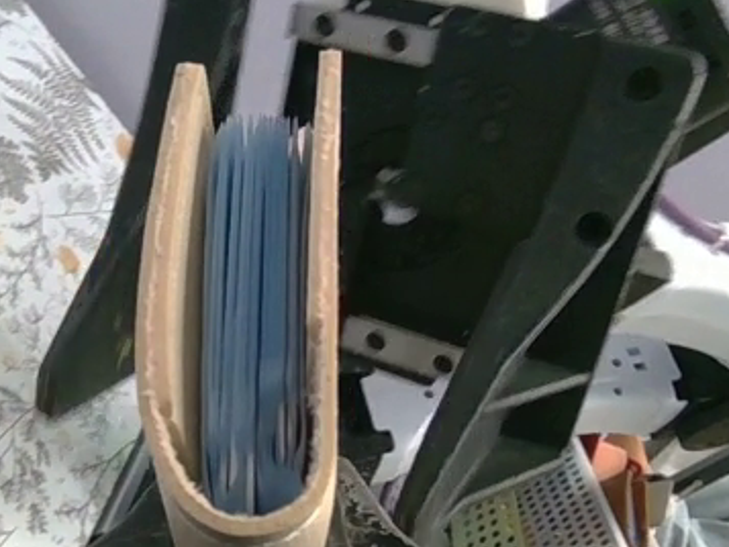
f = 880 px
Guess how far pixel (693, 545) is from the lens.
58.6 inches

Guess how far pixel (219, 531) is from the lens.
2.9 inches

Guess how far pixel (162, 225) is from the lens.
3.7 inches

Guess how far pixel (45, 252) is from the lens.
22.6 inches

